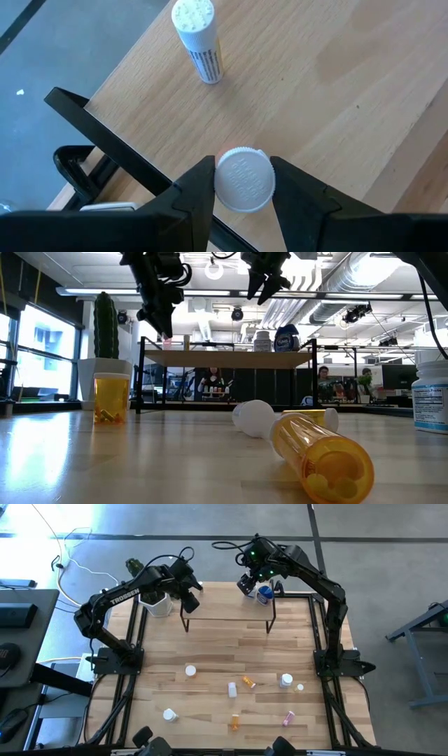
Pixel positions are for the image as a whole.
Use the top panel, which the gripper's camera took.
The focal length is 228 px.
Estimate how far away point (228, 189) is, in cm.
9.2
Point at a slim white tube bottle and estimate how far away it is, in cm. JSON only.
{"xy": [198, 38], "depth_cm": 9.9}
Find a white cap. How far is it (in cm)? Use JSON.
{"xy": [243, 180], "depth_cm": 9.2}
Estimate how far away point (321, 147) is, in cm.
15.3
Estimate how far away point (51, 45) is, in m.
1.267
